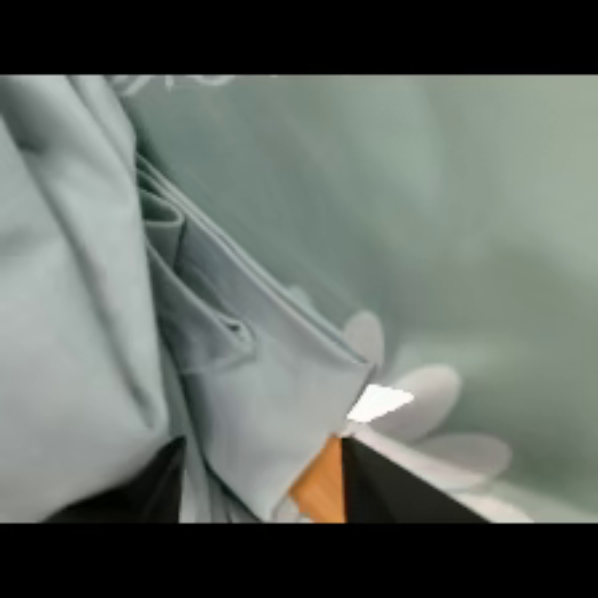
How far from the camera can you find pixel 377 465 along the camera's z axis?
156 mm

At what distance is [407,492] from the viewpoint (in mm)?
146

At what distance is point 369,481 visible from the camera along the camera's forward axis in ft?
0.505
